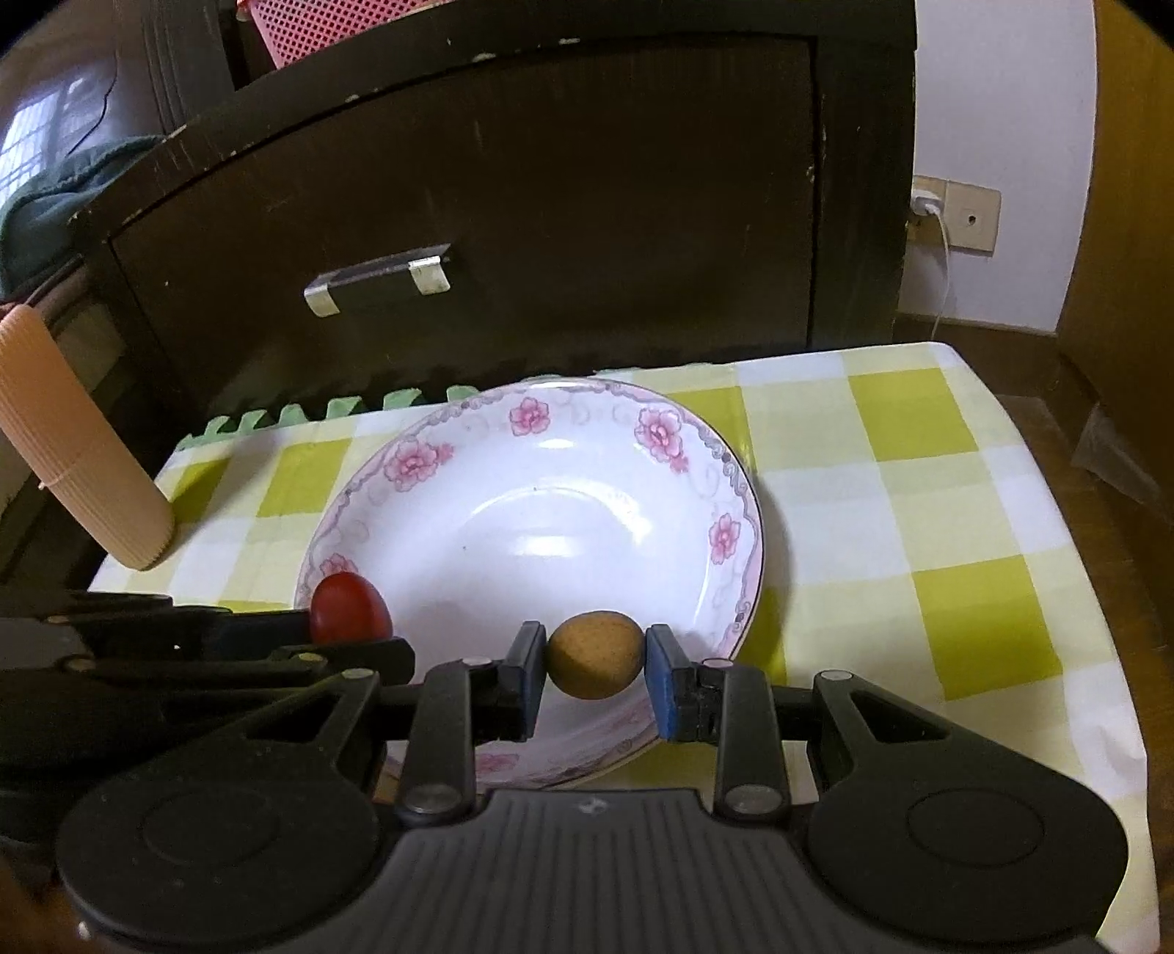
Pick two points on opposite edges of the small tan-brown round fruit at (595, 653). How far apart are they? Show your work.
Actual size ≈ 2.3 cm
Endpoints: (595, 611), (595, 700)
Size in pixels = 700 - 611 = 89 px
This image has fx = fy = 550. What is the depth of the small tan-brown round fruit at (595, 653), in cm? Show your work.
Depth = focal length · actual size / size in pixels = 550 · 2.3 / 89 = 14.2 cm
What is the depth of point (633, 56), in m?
0.172
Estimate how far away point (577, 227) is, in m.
0.241
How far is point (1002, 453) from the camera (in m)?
0.205
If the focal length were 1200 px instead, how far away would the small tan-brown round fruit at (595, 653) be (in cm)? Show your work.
Depth = focal length · actual size / size in pixels = 1200 · 2.3 / 89 = 31.0 cm
